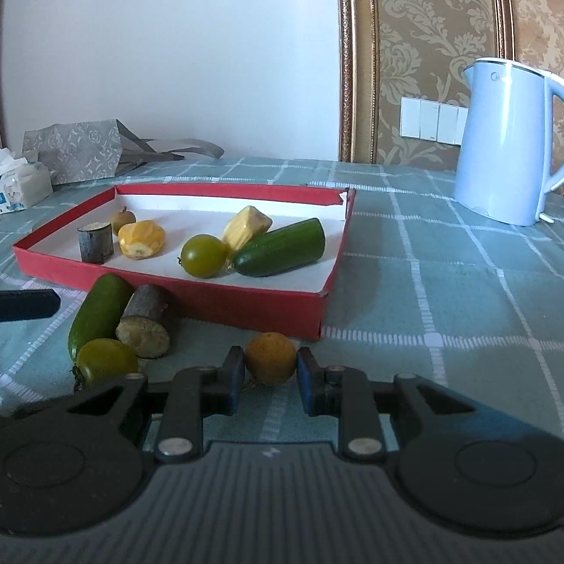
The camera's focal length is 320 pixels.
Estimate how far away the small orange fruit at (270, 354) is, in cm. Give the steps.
True span: about 2.4 cm
Opposite edges: (270, 332), (270, 386)
Span in the image = 386 - 332 = 54 px
Distance from the camera = focal length * true span / span in the image = 320 * 2.4 / 54 = 14.2 cm
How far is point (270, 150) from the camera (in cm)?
77.8
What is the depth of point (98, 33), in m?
0.65
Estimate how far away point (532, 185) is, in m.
0.33
